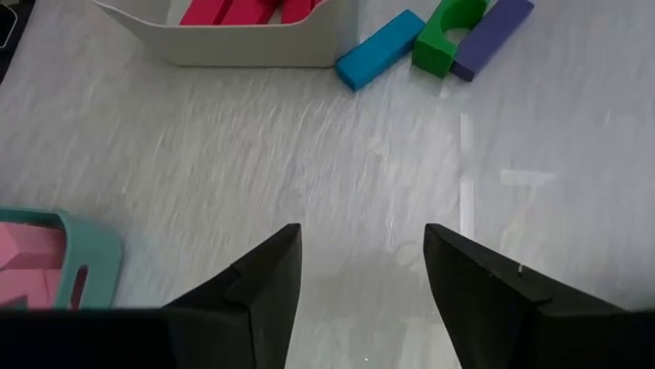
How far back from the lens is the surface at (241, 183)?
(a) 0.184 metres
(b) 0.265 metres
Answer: (b) 0.265 metres
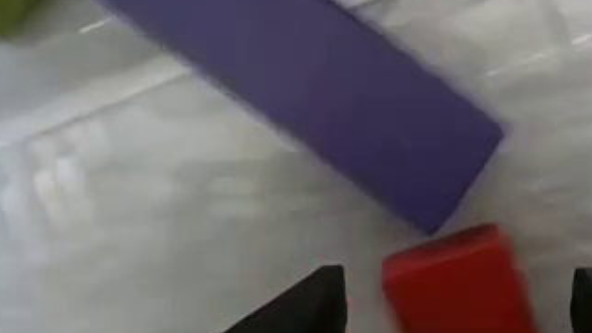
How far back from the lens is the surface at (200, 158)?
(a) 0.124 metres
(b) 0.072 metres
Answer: (a) 0.124 metres
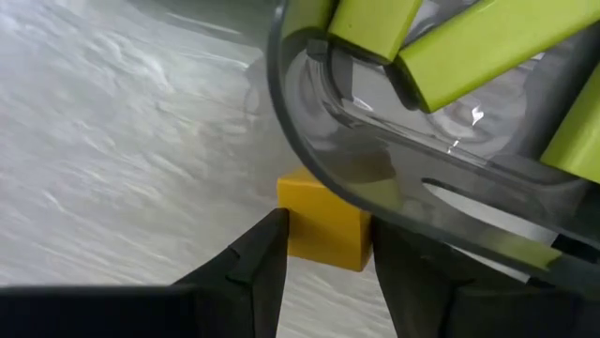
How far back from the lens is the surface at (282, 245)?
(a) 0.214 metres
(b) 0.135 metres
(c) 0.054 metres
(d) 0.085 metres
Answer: (d) 0.085 metres
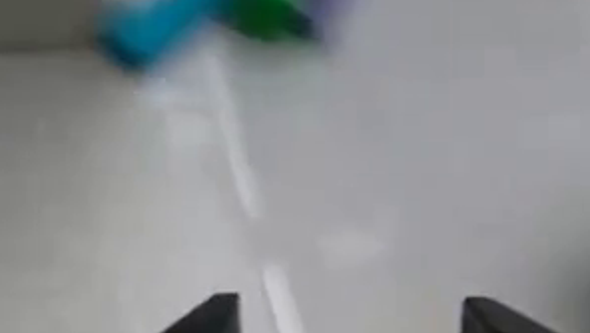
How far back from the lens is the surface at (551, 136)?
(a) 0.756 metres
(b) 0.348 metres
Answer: (b) 0.348 metres
